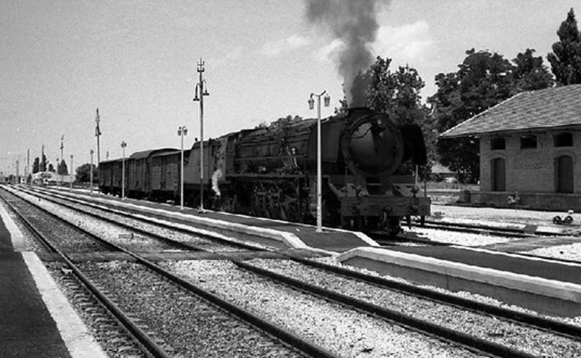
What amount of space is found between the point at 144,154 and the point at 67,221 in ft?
72.0

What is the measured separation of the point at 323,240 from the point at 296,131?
5.50 meters

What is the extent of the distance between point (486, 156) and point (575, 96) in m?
5.40

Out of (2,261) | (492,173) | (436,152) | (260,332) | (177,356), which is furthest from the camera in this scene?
(436,152)

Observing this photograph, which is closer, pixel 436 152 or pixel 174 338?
pixel 174 338

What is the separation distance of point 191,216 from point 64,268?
12.9 m

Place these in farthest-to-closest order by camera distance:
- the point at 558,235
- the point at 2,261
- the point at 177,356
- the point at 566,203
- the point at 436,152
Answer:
the point at 436,152
the point at 566,203
the point at 558,235
the point at 2,261
the point at 177,356

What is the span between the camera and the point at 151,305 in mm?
8953

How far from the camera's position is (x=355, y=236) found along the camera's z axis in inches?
656

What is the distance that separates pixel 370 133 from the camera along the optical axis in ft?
60.6

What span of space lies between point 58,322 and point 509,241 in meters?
12.4

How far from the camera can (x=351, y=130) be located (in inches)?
721

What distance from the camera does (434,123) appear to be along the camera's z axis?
206 feet

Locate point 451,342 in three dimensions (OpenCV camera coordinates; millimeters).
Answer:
(1681, 1714, 6770)

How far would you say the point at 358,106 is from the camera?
1950 centimetres

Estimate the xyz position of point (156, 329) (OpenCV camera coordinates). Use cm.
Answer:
(-155, 174, 746)

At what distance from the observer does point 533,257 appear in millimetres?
12477

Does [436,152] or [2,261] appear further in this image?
[436,152]

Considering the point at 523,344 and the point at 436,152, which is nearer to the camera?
the point at 523,344

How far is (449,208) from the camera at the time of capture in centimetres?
3581

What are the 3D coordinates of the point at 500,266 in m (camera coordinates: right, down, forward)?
(3.61, 1.50, 11.08)

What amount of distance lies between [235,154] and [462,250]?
1395 cm

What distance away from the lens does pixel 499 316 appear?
26.5 feet
